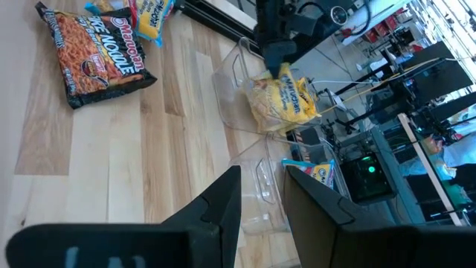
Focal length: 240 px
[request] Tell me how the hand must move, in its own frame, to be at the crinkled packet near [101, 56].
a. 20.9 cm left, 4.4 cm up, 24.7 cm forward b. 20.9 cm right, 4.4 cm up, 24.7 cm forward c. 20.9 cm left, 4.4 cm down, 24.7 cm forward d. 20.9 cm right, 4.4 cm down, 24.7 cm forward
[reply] a
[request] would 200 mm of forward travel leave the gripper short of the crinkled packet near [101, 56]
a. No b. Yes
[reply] b
